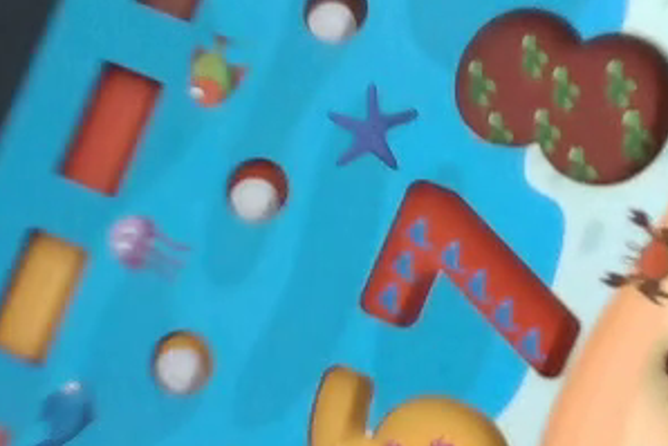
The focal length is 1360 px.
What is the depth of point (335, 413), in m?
0.255
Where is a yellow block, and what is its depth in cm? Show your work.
Pixel: (48, 270)
Opposite edges: (14, 352), (61, 241)
Size in the image = √((61 − 14)² + (352 − 241)²) = 121 px
Physical size ≈ 2.4 cm
Depth = focal length × physical size ÷ size in the image = 1360 × 2.4 ÷ 121 = 27.0 cm
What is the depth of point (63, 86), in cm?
27.5
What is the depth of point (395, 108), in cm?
25.8
